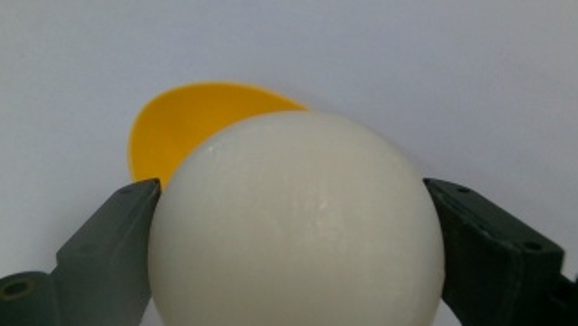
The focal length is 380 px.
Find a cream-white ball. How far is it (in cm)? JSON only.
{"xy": [296, 249], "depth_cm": 7.1}
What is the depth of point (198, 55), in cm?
23.9
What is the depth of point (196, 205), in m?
0.077
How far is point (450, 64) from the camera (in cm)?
21.6
